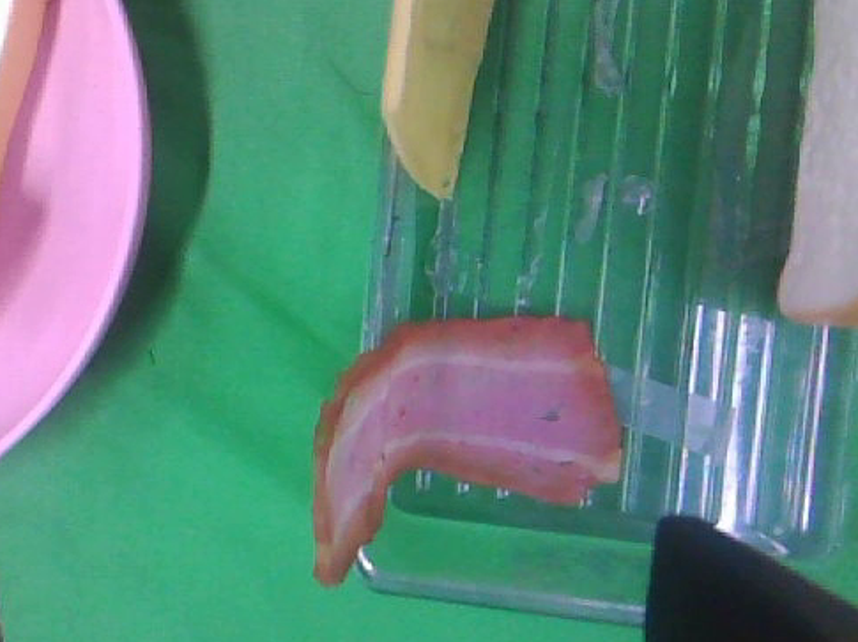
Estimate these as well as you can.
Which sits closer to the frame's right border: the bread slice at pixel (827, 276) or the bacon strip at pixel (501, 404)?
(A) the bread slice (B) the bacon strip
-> A
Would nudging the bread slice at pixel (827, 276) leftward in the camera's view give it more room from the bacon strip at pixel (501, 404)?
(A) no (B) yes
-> A
